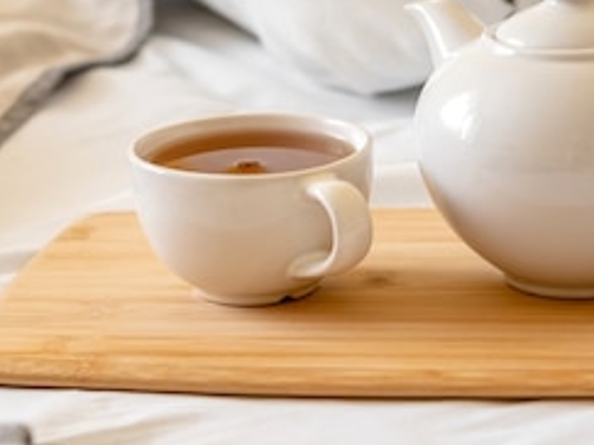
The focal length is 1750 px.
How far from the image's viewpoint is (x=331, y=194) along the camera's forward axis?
0.67 m

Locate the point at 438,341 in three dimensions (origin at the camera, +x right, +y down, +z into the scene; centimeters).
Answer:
(5, 5, 68)

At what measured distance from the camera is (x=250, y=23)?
1.12 meters

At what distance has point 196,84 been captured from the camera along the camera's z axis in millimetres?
1139

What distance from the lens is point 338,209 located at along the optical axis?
67 centimetres

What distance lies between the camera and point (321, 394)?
65 centimetres

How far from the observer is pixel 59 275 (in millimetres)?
762

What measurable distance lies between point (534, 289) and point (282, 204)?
113 millimetres

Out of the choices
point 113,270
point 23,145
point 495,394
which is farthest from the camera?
point 23,145

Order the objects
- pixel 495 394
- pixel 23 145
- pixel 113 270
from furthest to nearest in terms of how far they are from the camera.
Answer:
pixel 23 145
pixel 113 270
pixel 495 394

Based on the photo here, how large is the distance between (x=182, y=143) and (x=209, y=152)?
0.01m

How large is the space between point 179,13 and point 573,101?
0.67m

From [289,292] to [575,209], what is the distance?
4.8 inches

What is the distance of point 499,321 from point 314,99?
414mm

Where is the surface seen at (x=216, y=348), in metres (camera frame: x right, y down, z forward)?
(-0.03, 0.05, 0.68)

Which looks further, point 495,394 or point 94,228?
point 94,228

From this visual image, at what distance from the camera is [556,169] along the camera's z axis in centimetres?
66

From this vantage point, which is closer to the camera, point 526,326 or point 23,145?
point 526,326

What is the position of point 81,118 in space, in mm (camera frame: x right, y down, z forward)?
(-132, -64, 1077)

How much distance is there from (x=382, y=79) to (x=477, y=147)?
14.2 inches

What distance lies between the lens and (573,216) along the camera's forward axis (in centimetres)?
67

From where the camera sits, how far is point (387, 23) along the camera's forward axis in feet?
3.27

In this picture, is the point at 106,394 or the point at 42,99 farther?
the point at 42,99
